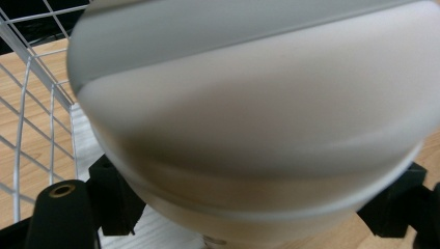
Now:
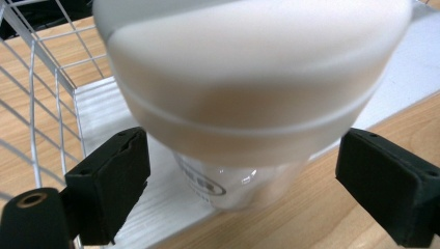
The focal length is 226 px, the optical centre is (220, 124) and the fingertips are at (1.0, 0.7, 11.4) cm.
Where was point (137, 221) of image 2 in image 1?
out of view
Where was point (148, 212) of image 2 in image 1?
[143, 239]
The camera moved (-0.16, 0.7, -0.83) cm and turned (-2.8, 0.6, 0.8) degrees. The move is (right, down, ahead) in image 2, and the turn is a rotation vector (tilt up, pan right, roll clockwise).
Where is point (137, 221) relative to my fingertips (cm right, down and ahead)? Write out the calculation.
Match in image 1: out of view, so can't triangulate
Depth by eye ≈ 13.5 cm
Right of the camera = (x − centre x) × depth / focal length = (137 − 220) × 13.5 / 226 = -5.0 cm
Down from the camera = (y − centre y) × depth / focal length = (221 − 124) × 13.5 / 226 = 5.8 cm
Offset = (right, down, depth) − fingertips = (-5.0, 5.8, 13.5) − (1.0, 0.7, 11.4) = (-6.0, 5.1, 2.1) cm
Would closing now pinch that exact spot? no
